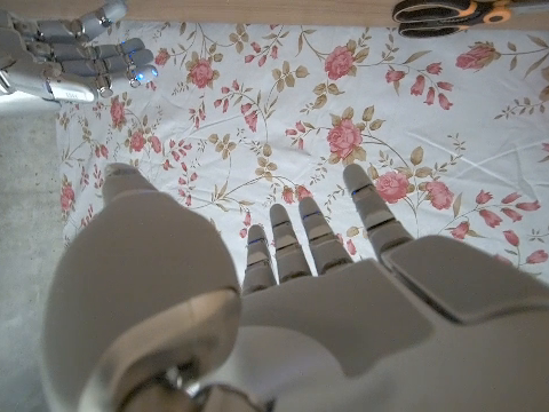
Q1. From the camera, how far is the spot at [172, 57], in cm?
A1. 56.5

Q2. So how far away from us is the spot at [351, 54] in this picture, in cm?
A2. 44.8

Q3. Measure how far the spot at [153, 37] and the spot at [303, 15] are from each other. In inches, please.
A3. 14.2

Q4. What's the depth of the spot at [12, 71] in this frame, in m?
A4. 0.207

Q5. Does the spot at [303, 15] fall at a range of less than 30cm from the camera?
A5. no

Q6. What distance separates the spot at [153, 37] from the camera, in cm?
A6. 57.6

